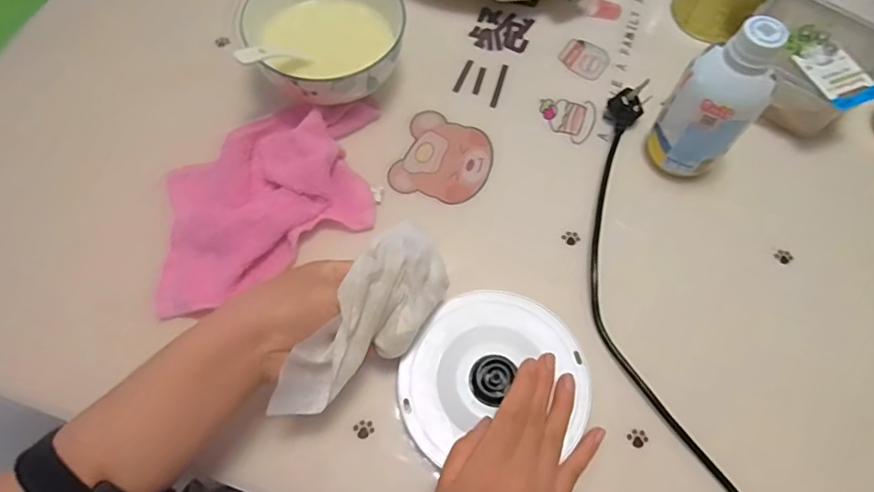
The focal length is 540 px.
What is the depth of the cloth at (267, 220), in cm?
45.3
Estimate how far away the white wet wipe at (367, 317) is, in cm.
37.0
